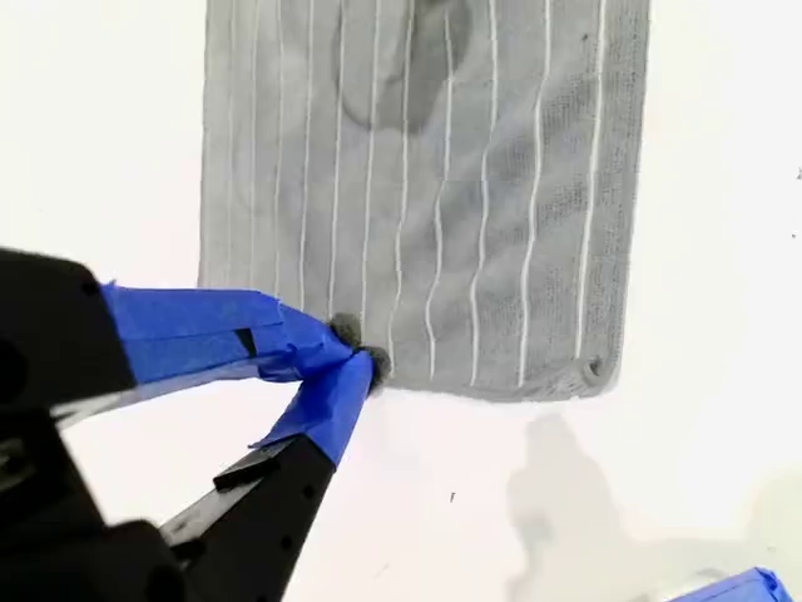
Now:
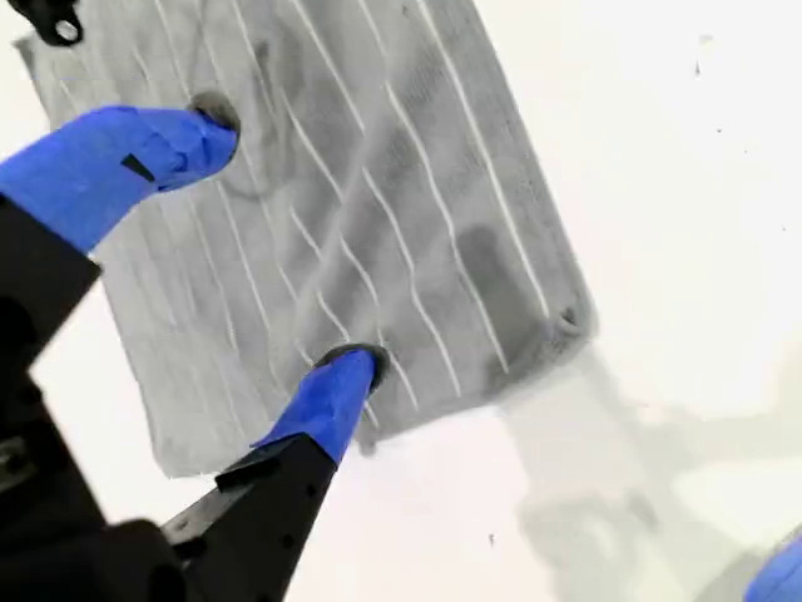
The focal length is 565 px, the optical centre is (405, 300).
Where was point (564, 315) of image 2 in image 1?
[591, 363]
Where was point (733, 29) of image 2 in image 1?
out of view
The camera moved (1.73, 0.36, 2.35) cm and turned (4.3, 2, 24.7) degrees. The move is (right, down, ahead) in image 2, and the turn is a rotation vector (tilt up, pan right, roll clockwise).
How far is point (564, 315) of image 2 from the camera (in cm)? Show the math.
In image 1: (591, 363)
Lens distortion: small
Corrected for the turn = (591, 363) rotated by (-4.3, -2, -24.7) degrees = (589, 325)
Disparity in x = 589 − 564 = 25 px
Pixels from centre = 589 − 405 = 184 px
Depth = (focal length × move right − pixels from centre × move ahead) / disparity = (565 × 1.73 − 184 × 2.35) / 25 = (977.45 − 432.4) / 25 = 545.05 / 25 = 21.8 cm
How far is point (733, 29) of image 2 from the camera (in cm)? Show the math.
In image 1: out of view, so can't triangulate
Depth ≈ 17.1 cm
